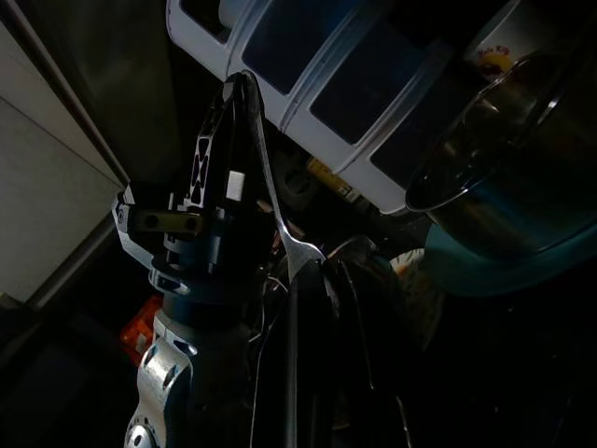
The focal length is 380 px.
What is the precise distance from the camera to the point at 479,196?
0.240 m

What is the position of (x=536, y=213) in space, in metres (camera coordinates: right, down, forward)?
(0.144, -0.002, 0.229)

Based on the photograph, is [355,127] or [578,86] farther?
[355,127]

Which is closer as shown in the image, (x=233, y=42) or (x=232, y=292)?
(x=232, y=292)

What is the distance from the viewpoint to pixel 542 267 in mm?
229

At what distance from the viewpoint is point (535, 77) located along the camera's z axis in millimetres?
285

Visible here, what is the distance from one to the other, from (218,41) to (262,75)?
2.97 inches

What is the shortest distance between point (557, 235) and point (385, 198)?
299mm

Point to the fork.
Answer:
[300, 254]

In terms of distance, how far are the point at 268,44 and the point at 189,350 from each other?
41.9 cm

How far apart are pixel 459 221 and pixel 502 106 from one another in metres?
0.115

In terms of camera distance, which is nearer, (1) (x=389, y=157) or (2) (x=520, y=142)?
(2) (x=520, y=142)

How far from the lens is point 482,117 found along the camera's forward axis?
323mm

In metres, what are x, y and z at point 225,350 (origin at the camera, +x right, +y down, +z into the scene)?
(-0.043, 0.078, 0.220)

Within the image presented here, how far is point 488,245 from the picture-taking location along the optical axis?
26.9 cm

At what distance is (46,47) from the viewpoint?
2.139 feet

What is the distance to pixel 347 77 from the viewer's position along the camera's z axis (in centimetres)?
46.5

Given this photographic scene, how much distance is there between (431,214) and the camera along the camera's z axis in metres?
0.303
